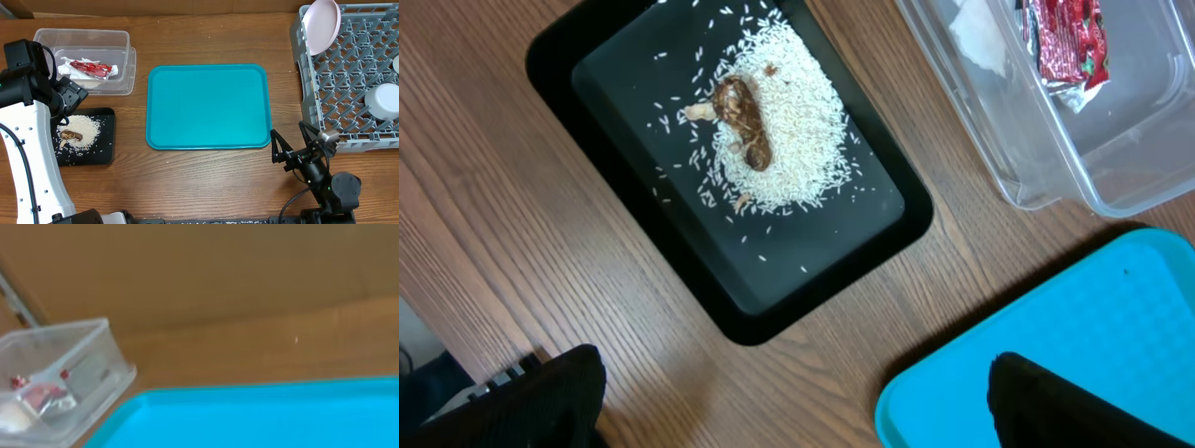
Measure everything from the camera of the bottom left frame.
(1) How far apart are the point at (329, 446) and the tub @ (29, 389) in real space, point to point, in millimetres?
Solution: Close to 384mm.
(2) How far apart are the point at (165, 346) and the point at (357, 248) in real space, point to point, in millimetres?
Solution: Close to 379mm.
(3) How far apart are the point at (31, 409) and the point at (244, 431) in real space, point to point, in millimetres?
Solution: Close to 299mm.
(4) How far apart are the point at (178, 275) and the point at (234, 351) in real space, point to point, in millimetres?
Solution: Close to 192mm.
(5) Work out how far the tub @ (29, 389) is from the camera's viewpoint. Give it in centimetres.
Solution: The tub @ (29, 389) sits about 55.2cm away.
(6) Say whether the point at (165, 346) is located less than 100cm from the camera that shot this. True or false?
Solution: True.
